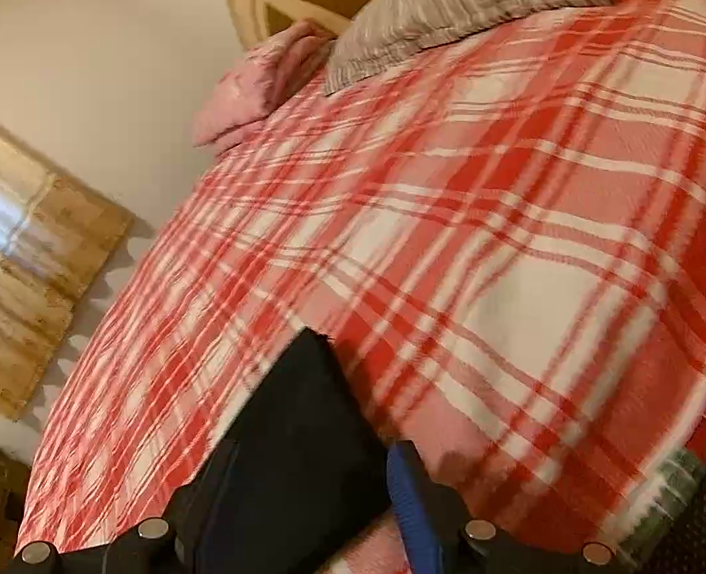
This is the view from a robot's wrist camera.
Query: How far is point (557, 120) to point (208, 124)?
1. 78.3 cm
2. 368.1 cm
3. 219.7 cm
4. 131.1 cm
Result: 4
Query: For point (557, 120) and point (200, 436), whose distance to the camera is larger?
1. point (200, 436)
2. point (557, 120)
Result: 1
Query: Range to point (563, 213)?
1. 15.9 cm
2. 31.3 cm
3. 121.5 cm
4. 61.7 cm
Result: 1
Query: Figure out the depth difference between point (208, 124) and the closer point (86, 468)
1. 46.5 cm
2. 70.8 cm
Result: 2
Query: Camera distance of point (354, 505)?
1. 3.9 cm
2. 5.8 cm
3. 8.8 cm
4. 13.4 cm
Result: 4
